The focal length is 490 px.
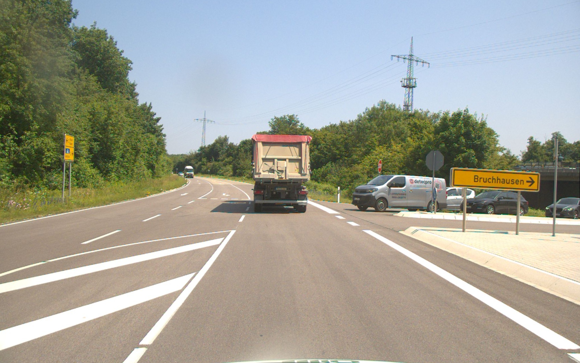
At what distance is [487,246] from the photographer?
34.2 feet

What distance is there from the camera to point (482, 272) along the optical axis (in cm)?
813

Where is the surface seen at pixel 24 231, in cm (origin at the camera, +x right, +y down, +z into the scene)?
(-780, 145, 1411)

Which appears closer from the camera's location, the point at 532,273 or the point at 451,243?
the point at 532,273

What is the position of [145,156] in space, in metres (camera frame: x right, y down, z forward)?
(-19.43, -2.68, 63.39)

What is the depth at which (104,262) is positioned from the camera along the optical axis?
8.83 metres

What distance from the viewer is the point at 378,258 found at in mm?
9487

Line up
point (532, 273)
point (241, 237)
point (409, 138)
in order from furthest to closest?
point (409, 138)
point (241, 237)
point (532, 273)

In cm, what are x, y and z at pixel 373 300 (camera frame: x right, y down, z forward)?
(102, 150, 628)

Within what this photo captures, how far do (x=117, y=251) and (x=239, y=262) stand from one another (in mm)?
3053

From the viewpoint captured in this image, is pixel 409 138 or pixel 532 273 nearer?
pixel 532 273

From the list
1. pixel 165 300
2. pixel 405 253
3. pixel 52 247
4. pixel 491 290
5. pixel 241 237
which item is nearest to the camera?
pixel 165 300

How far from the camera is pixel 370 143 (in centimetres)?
5673

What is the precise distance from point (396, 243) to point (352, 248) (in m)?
1.48

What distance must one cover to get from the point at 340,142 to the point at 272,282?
2661 inches

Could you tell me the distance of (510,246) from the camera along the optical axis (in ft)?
34.1

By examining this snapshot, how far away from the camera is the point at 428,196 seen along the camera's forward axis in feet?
84.4

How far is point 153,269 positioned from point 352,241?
213 inches

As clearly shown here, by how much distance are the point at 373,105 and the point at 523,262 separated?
55.4m

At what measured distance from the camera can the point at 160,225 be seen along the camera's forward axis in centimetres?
1611

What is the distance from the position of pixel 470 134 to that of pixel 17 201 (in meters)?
33.3

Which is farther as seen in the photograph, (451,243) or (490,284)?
(451,243)

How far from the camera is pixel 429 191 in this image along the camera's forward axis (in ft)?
84.3
